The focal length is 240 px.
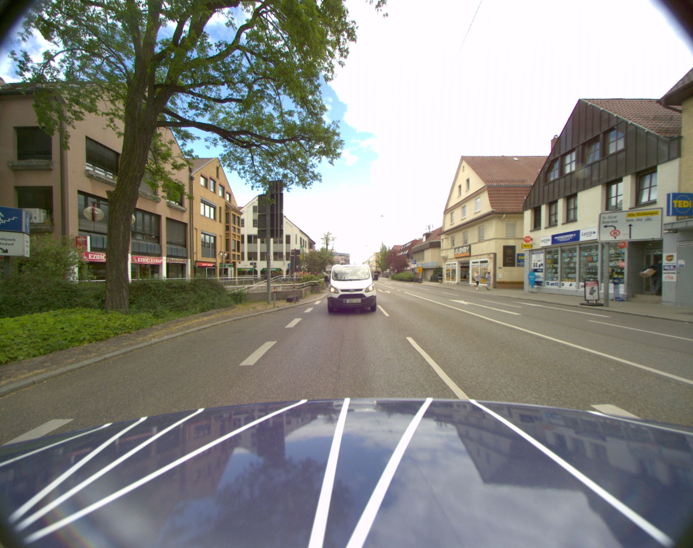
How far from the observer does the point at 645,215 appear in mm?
9607

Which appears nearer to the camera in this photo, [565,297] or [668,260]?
[668,260]

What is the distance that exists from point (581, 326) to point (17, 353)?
13195 millimetres

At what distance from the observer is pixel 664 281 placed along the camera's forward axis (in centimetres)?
1057

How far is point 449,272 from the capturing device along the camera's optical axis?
33.2 meters

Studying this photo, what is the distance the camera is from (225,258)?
30204 mm

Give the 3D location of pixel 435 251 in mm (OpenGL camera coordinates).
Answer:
(17766, 5025, -49226)

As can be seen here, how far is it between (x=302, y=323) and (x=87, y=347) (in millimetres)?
5129

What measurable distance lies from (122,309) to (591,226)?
21711 millimetres

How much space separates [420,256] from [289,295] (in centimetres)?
4848

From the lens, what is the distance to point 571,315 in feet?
30.5

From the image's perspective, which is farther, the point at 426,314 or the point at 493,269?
the point at 493,269

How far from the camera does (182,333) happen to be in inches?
270

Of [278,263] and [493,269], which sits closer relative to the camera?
[493,269]

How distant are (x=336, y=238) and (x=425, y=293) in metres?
52.4

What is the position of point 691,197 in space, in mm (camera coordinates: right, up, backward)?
(13665, 3150, -9681)

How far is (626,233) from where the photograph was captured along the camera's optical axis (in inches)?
391

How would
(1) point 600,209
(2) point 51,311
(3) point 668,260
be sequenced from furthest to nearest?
(1) point 600,209, (3) point 668,260, (2) point 51,311

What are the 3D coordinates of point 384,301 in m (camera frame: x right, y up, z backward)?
(2.17, -1.45, -14.40)

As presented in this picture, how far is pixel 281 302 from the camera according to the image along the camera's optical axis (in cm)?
1406

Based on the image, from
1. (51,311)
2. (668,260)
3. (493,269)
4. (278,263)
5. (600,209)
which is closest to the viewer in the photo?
(51,311)

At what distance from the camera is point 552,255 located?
17.0 metres

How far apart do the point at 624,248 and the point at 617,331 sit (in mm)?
9000
